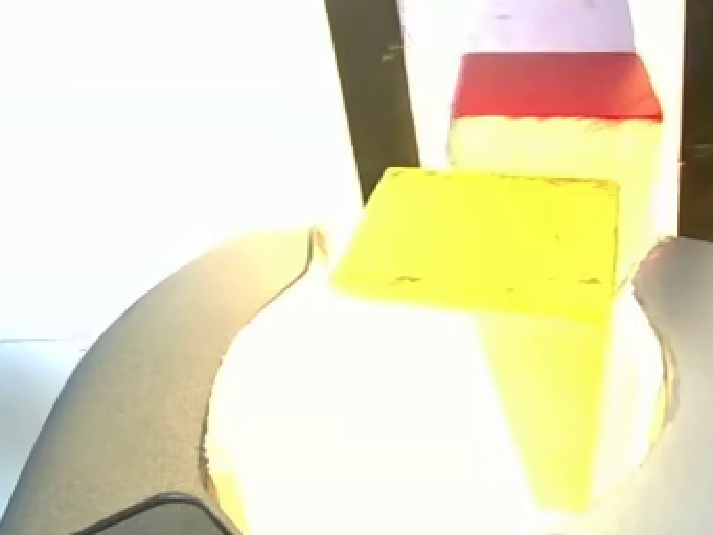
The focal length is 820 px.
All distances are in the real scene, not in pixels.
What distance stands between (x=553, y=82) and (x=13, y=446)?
23.7 centimetres

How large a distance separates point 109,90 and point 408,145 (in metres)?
0.08

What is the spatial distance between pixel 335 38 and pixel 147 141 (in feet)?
0.20

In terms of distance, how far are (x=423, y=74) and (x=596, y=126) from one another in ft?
0.18

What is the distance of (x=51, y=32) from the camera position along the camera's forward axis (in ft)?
0.69

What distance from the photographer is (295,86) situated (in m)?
0.21

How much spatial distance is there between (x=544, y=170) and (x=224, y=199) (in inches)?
3.92

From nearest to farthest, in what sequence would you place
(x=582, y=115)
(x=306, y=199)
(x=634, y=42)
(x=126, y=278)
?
1. (x=582, y=115)
2. (x=634, y=42)
3. (x=306, y=199)
4. (x=126, y=278)

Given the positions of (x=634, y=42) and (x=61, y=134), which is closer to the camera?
(x=634, y=42)

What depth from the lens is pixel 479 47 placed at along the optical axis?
19.4 cm

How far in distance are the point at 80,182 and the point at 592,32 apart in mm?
143

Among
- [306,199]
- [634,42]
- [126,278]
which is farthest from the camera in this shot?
[126,278]

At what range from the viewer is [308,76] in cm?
20.5

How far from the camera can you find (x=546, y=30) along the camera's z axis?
18.9cm

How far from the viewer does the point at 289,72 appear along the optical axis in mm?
205

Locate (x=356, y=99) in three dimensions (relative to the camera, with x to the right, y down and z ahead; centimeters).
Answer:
(0.0, -4.2, 20.6)

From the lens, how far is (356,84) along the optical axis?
204mm

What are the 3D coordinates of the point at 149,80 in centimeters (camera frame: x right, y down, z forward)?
(-5.4, -4.8, 21.3)

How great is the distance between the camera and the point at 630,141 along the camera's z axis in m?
0.15

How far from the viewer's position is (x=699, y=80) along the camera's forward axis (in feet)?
0.62

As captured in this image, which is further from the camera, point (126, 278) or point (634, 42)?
point (126, 278)

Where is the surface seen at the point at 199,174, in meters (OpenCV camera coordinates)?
(-0.043, -0.025, 0.225)
